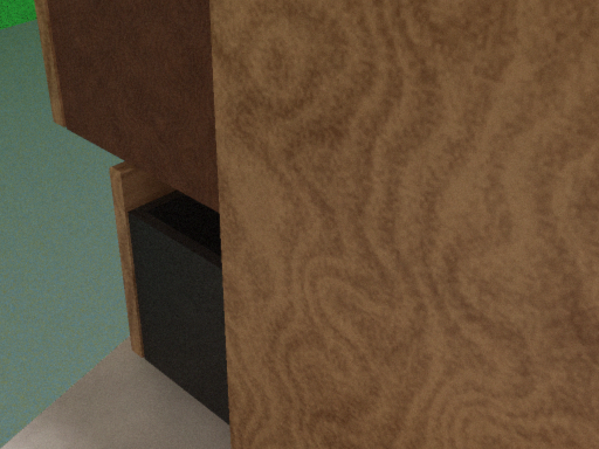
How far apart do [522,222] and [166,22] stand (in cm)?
21.0

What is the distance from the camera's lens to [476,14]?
27.4cm

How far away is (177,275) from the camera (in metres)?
0.500

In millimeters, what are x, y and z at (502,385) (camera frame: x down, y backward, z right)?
(62, -328, 78)

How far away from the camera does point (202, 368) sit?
1.709ft

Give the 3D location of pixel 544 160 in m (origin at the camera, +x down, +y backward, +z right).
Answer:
(-0.021, -0.277, 0.079)

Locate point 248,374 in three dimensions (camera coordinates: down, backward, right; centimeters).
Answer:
(8.3, -46.0, -2.8)

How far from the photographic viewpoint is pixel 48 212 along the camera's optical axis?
8.499 feet

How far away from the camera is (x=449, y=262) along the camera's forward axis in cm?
32.3

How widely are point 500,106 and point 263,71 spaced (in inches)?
4.48

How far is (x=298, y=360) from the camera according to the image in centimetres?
42.0

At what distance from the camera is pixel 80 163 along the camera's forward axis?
2875 millimetres

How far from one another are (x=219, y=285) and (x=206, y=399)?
0.101 metres

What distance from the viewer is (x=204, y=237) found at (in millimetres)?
562

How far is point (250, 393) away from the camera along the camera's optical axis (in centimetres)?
46.6
